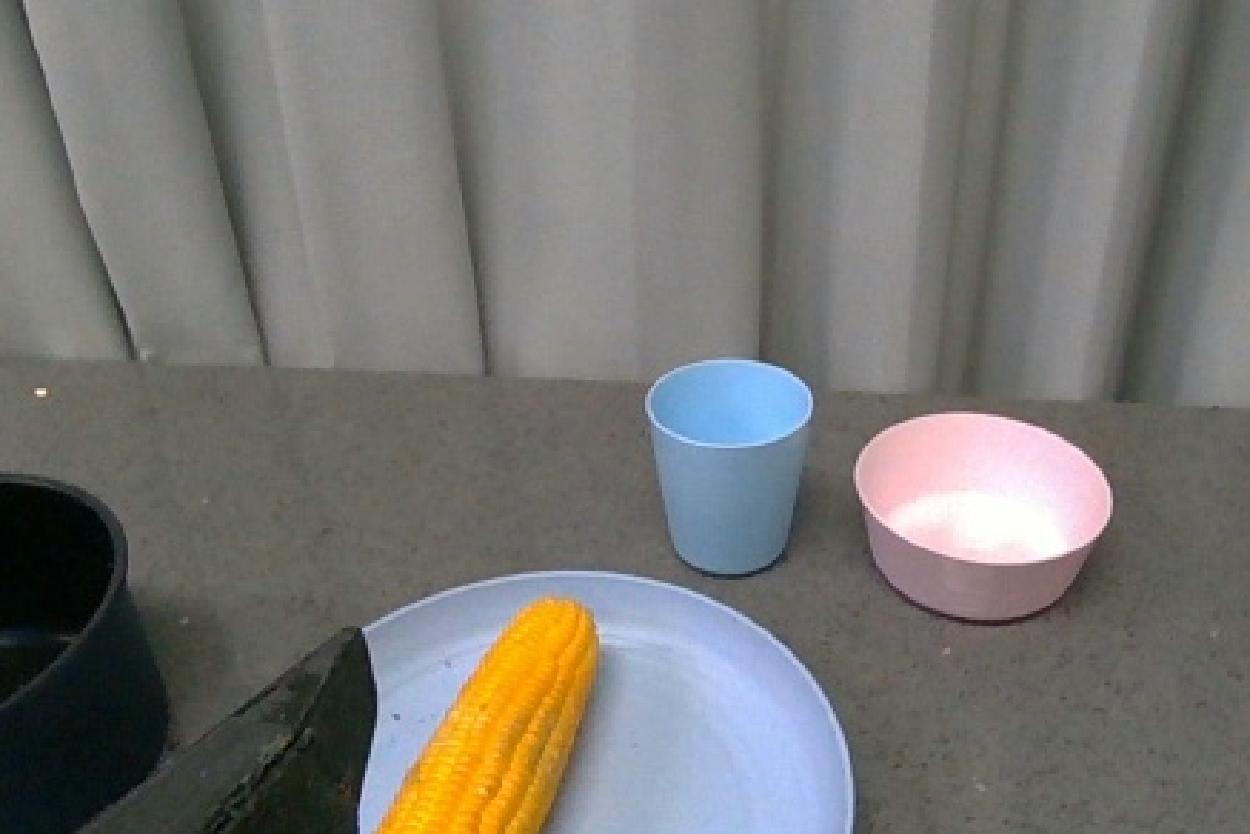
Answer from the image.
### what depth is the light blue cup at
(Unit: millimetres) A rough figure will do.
563 millimeters

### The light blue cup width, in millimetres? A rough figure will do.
65 millimeters

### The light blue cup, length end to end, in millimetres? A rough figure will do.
103 millimeters

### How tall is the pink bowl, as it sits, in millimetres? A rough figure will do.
45 millimeters

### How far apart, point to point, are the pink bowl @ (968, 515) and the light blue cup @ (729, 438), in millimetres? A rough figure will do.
130 millimeters

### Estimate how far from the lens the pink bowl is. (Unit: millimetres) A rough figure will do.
580 millimeters

